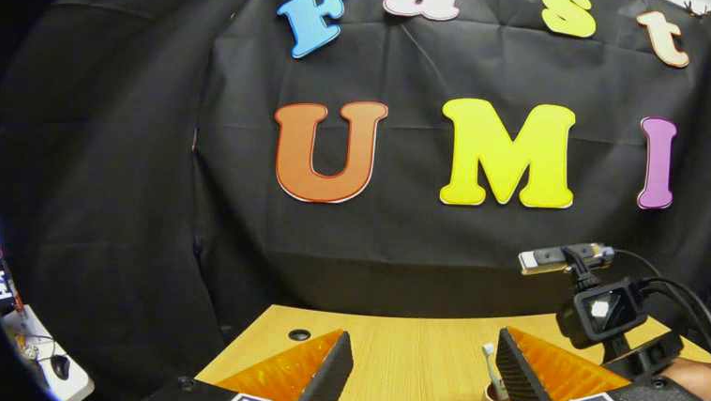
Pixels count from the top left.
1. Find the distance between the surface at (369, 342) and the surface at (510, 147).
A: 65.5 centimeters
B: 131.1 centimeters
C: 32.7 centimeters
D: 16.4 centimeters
A
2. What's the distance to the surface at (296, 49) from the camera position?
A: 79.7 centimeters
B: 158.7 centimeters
A
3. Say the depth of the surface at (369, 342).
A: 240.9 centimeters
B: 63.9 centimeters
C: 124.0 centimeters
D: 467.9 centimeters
B
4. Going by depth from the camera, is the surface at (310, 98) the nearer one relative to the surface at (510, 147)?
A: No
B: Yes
A
